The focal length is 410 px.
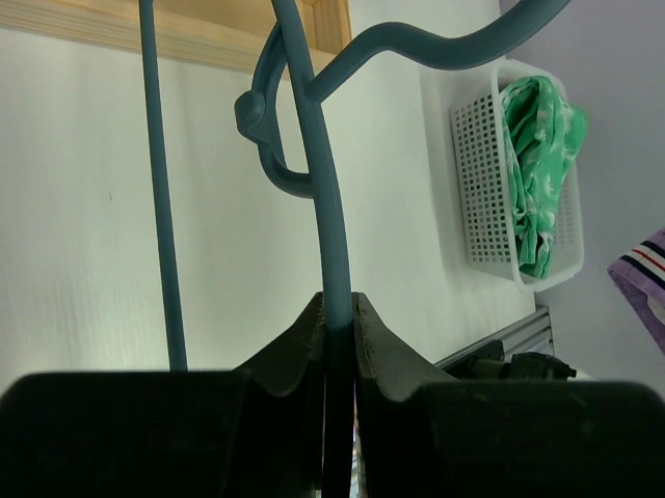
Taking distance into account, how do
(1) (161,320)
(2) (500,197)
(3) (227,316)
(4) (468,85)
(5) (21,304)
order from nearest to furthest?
1. (5) (21,304)
2. (1) (161,320)
3. (3) (227,316)
4. (2) (500,197)
5. (4) (468,85)

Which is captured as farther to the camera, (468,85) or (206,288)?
(468,85)

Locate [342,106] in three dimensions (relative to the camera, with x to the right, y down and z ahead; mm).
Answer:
(6, -186, 524)

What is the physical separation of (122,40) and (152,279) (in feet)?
0.685

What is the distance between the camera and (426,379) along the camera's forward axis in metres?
0.077

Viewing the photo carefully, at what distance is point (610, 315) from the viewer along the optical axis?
780 millimetres

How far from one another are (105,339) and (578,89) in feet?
2.867

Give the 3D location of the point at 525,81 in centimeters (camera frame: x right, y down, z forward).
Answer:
(26.1, -23.5, 56.1)

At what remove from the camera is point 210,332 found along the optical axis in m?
0.398

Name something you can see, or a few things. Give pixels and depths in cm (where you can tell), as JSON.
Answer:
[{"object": "blue-grey hanger", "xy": [330, 208]}, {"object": "white basket", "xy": [478, 187], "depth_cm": 62.7}]

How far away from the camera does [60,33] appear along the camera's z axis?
0.325 meters

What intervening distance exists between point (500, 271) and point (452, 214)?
0.120 metres

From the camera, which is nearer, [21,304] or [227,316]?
[21,304]

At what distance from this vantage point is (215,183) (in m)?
0.410

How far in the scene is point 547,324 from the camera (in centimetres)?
85.6

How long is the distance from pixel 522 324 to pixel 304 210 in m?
0.543

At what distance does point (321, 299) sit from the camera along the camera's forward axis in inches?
5.51

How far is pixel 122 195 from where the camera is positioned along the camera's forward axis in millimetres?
354
